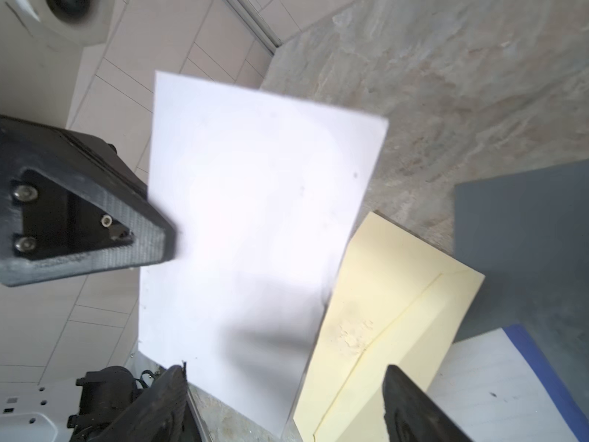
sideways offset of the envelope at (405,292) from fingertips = right: 0.121 m
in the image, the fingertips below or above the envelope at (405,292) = below
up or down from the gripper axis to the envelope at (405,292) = down
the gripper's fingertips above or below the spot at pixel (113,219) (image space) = below
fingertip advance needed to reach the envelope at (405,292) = 0.122 m
